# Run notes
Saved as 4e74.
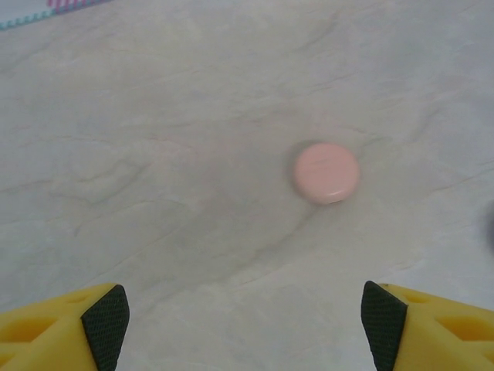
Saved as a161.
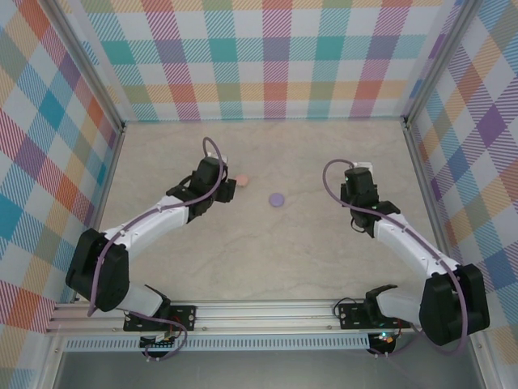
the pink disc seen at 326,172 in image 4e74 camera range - 9.1 in
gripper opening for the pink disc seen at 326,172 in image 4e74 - 2.0 in
